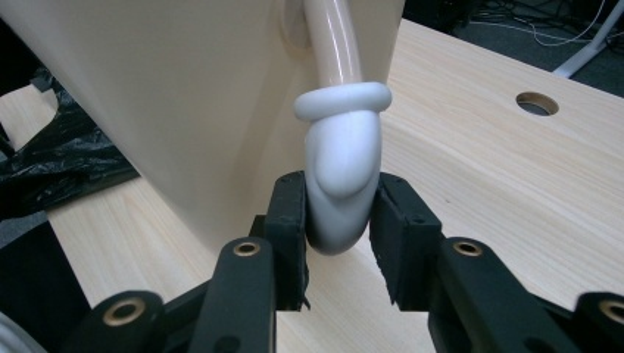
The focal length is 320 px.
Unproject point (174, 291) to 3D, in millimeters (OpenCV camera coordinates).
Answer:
(-116, 98, 270)

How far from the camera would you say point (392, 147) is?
0.368 metres

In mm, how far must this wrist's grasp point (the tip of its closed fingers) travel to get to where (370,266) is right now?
185

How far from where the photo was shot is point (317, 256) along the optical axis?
0.285 meters

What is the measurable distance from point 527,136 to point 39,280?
1.857 ft

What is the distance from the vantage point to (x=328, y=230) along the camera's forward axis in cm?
9.2

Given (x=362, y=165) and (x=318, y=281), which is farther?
(x=318, y=281)

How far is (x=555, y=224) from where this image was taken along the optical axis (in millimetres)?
297

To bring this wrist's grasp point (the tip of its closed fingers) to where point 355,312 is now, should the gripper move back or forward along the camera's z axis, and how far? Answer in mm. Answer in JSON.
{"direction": "forward", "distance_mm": 141}

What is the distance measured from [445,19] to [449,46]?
1.481 meters

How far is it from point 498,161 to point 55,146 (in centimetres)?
49.2

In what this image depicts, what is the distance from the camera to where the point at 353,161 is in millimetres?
80

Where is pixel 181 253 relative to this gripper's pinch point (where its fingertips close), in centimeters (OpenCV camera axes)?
(-12.8, 6.5, 18.0)

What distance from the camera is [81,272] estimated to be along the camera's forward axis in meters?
0.284

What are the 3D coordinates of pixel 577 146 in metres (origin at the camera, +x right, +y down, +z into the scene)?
(0.303, -0.034, 0.360)

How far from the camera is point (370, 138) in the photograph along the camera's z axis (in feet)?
0.267

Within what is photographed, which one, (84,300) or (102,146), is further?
(102,146)

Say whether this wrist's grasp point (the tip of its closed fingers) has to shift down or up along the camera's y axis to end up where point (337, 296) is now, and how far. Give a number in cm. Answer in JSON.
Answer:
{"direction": "down", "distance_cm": 9.2}

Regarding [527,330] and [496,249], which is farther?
[496,249]

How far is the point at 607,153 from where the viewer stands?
0.353 meters

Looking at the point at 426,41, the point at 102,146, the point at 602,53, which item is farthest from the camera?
the point at 602,53

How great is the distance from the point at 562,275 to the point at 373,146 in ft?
0.927

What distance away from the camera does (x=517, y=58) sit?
1.621 meters

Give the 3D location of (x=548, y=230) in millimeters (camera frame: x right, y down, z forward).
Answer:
(219, 50, 294)

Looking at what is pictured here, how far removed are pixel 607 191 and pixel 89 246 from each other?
51.1 cm

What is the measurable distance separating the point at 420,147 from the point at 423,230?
1.023ft

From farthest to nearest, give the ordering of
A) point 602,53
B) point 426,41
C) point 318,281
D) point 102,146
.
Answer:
point 602,53
point 426,41
point 102,146
point 318,281
